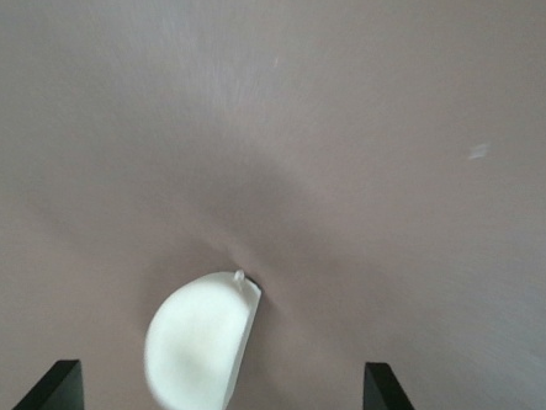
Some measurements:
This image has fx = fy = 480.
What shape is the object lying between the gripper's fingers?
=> Roughly a half circle
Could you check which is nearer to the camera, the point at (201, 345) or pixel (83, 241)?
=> point at (201, 345)
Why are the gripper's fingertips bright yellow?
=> They aren't yellow; they're black.
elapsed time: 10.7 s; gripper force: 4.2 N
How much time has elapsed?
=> 10.7 seconds have elapsed.
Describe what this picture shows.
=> A smooth white object with one curved side and one straight side is on a plain brownish-grey surface, with two dark gripper fingertips at the bottom of the view.
